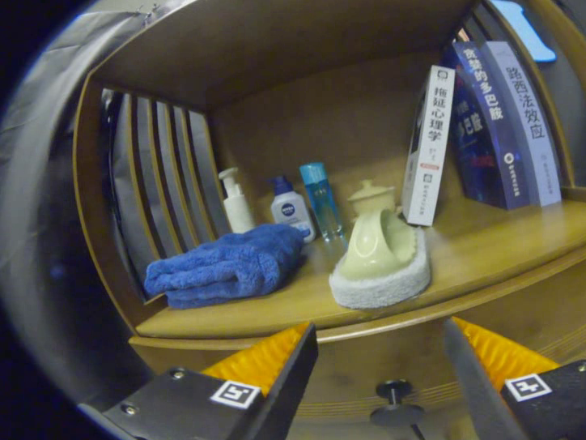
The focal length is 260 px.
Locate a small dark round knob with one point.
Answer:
[394, 390]

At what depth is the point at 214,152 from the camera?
567 mm

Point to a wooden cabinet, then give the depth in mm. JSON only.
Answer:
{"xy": [568, 279], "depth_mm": 99}

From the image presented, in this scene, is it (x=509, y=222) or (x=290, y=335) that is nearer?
(x=290, y=335)

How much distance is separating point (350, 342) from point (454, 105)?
377 millimetres

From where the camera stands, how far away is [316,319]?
0.173 m

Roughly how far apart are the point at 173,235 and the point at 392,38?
0.524 m

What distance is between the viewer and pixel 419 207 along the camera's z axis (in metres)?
0.304

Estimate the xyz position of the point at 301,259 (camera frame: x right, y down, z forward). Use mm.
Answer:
(10, 60, 354)

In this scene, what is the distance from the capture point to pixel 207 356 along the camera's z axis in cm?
18.4

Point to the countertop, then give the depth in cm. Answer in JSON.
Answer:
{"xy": [503, 238], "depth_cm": 17.7}

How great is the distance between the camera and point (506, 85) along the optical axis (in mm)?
191

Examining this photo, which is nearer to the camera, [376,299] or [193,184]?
[376,299]

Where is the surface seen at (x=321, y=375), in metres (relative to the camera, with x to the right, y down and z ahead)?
(0.010, 0.119, 0.150)

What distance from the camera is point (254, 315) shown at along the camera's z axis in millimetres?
213

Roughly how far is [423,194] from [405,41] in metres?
0.358

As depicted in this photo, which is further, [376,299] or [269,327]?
[269,327]

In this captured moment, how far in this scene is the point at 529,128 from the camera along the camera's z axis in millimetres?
189

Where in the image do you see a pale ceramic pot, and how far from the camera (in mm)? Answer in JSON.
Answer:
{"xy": [378, 234], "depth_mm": 173}

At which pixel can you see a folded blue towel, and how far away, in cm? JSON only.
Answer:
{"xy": [224, 266], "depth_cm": 24.7}

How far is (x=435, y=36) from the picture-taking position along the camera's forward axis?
1.071 feet

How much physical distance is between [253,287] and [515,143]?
13.39 inches
